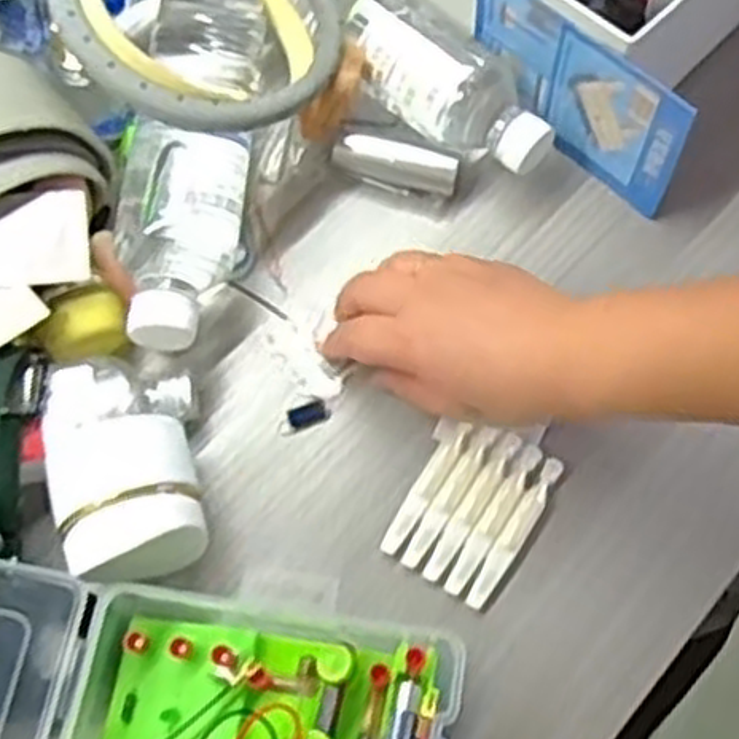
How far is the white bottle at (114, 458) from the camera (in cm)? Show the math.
Opposite edges: (116, 361), (116, 583)
Actual size ≈ 10.3 cm
Size in the image = 583 - 361 = 222 px
Focal length ≈ 1080 px
Distance = focal length × actual size / size in the image = 1080 × 10.3 / 222 = 50.1 cm
